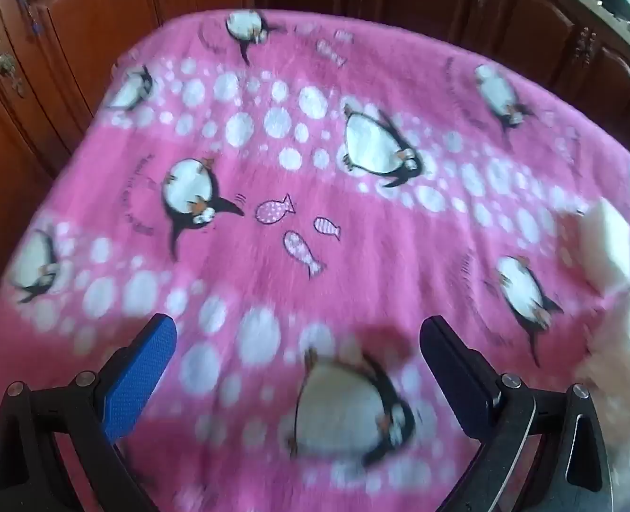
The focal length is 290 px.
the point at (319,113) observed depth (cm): 14.3
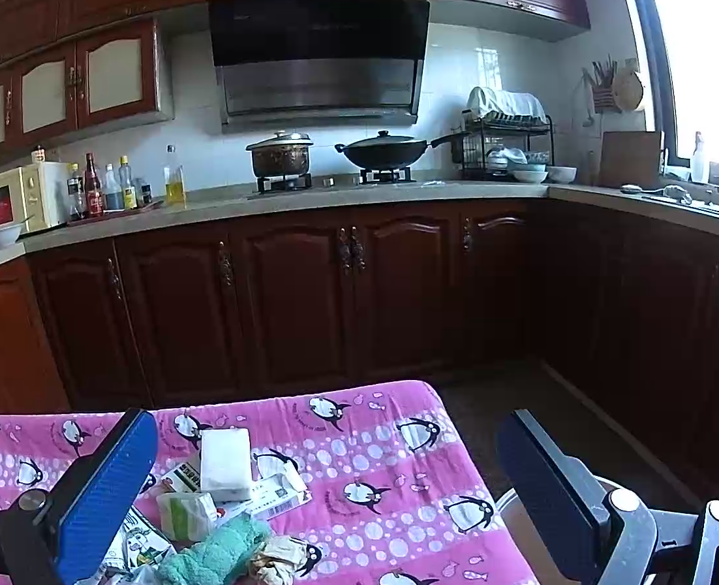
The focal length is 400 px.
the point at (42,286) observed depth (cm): 114.4
